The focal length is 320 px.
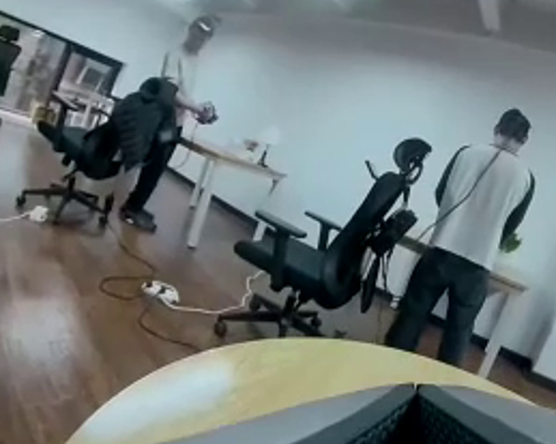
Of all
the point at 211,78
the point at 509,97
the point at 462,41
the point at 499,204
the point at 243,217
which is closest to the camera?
the point at 499,204

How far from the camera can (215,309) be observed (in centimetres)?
192.9

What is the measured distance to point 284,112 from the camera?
3.801 metres

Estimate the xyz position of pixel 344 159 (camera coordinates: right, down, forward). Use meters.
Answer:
(0.633, -0.624, 3.206)

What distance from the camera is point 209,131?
4.705m

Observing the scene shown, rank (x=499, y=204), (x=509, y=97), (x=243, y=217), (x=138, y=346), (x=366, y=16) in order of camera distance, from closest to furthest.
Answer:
1. (x=499, y=204)
2. (x=138, y=346)
3. (x=509, y=97)
4. (x=366, y=16)
5. (x=243, y=217)

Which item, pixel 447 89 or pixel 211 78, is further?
pixel 211 78

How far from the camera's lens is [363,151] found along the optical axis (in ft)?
10.038

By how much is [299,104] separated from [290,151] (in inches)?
21.63

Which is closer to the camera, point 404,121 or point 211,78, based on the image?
point 404,121

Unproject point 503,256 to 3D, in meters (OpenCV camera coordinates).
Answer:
(1.635, 0.276, 2.006)

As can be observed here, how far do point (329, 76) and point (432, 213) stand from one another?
1.925 m

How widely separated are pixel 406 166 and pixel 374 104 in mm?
1915

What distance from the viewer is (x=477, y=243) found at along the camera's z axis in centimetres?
125.3

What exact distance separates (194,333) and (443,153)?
230.2 centimetres

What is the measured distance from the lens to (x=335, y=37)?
341.4cm

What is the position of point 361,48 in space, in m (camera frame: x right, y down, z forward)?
(0.762, -1.856, 3.165)

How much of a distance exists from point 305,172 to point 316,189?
24.1cm

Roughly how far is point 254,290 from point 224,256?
58.6 cm

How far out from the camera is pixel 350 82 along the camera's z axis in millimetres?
3217

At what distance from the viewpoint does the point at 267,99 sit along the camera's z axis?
4.015m

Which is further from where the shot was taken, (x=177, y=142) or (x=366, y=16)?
(x=366, y=16)

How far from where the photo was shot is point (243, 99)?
14.112ft
